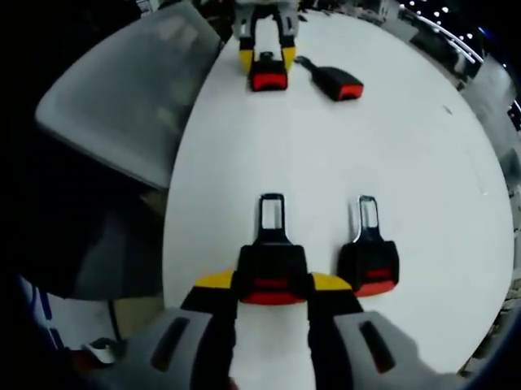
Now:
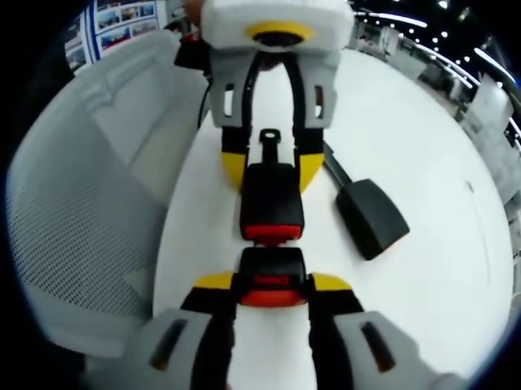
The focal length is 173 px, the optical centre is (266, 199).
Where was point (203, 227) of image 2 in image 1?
[226, 91]
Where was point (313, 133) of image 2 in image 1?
[288, 38]
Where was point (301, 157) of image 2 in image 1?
[284, 50]
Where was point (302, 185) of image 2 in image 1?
[287, 66]
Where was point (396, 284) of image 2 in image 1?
[367, 122]
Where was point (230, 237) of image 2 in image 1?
[244, 92]
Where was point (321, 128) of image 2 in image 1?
[292, 36]
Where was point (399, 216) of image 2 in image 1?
[353, 78]
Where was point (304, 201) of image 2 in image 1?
[290, 78]
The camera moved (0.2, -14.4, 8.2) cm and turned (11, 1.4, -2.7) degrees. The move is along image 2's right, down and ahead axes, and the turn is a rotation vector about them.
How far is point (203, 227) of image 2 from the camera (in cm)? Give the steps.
In image 1: (226, 91)
Lens distortion: too large to triangulate
Depth: about 15.5 cm
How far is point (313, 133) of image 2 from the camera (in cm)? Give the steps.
In image 1: (288, 38)
Lens distortion: too large to triangulate
Depth: about 12.3 cm
